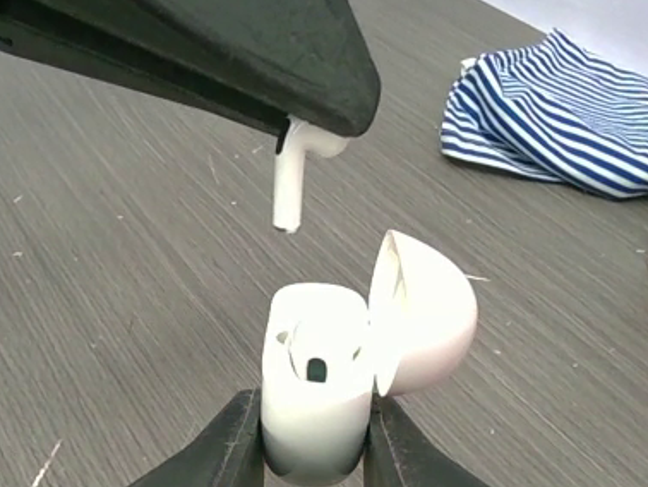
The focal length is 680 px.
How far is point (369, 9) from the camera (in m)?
0.687
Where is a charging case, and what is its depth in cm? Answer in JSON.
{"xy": [338, 348], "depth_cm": 12.3}
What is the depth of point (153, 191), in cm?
44.5
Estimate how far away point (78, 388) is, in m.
0.329
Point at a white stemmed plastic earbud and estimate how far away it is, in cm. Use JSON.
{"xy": [304, 138], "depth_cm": 14.1}
